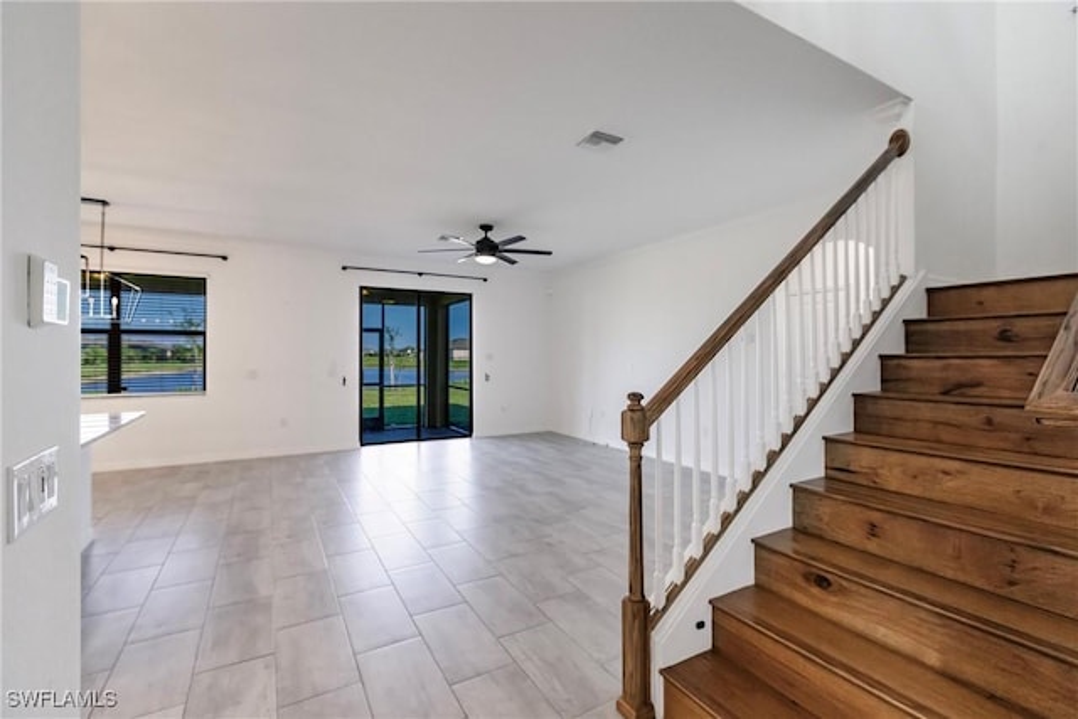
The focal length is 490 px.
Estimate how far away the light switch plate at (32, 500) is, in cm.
85.4
